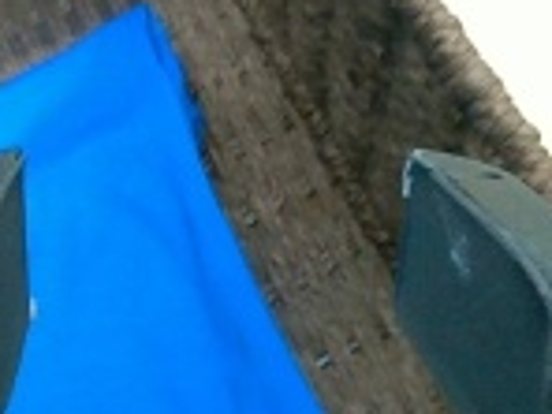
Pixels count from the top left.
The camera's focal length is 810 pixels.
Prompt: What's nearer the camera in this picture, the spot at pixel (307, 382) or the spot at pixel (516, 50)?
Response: the spot at pixel (307, 382)

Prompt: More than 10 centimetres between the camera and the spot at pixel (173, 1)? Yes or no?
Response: yes

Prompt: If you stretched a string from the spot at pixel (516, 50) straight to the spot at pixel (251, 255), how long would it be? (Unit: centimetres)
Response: 11.8 centimetres

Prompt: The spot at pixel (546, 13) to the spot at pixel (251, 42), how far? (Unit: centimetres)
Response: 10.4 centimetres

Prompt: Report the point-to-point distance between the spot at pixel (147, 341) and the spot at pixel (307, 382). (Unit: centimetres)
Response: 5.0 centimetres

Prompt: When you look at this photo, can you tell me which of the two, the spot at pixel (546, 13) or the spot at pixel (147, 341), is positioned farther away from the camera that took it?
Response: the spot at pixel (546, 13)

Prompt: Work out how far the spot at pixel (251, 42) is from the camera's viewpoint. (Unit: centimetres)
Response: 28.1 centimetres

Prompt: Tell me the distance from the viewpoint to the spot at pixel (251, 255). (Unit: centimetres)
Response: 26.1 centimetres

